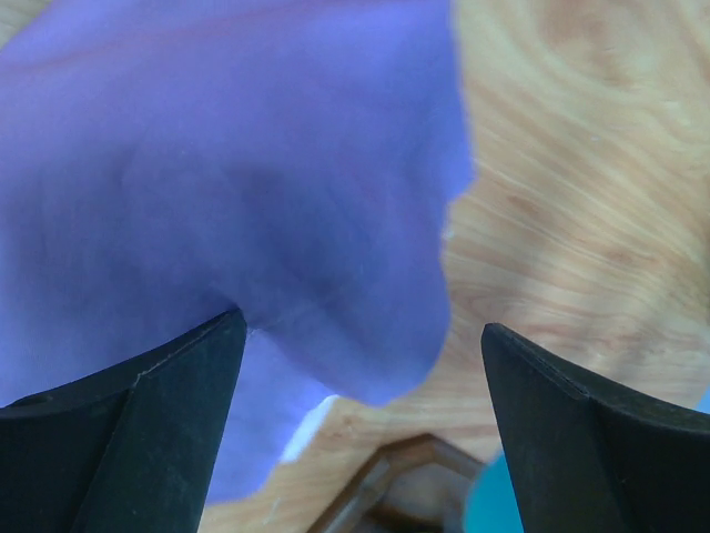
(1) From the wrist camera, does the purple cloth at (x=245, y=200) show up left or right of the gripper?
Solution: left
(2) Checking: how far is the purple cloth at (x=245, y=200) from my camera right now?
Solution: around 6 inches
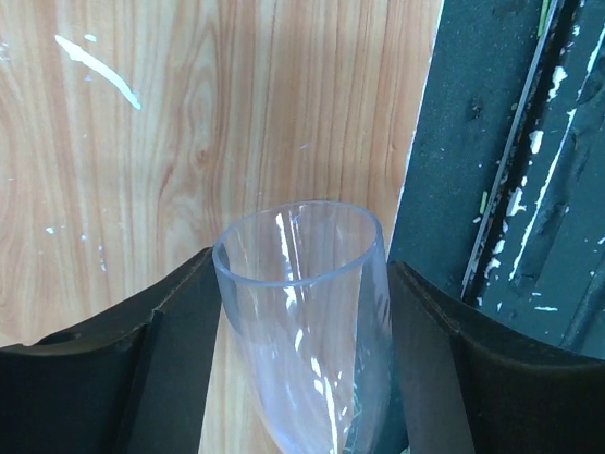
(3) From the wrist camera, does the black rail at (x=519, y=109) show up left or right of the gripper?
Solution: right
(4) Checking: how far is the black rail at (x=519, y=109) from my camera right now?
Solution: around 6 inches
